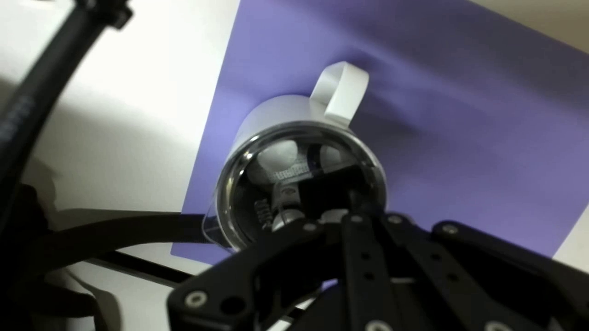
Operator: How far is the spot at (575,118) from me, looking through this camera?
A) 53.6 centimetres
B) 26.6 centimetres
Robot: B
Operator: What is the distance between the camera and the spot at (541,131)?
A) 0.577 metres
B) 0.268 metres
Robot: B
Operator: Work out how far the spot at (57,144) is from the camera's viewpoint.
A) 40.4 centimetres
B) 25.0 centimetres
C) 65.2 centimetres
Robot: B
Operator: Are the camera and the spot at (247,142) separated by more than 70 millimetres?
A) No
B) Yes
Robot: B
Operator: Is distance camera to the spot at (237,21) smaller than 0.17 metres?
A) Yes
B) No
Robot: B
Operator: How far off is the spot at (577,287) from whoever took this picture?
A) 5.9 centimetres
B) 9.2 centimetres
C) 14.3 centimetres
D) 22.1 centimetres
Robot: B
